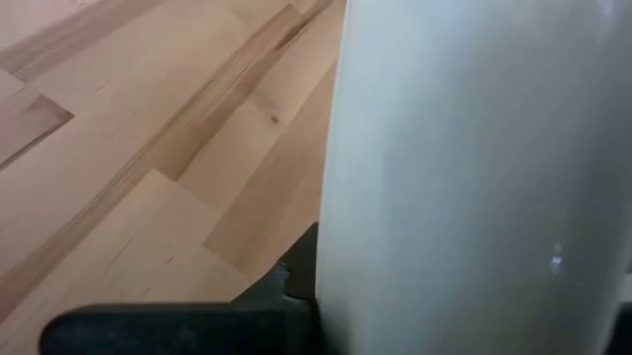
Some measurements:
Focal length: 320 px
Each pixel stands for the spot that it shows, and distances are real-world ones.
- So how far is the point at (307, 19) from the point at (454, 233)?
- 25.5 centimeters
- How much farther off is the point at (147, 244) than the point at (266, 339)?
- 11.3 centimeters
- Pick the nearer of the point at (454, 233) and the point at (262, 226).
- The point at (454, 233)
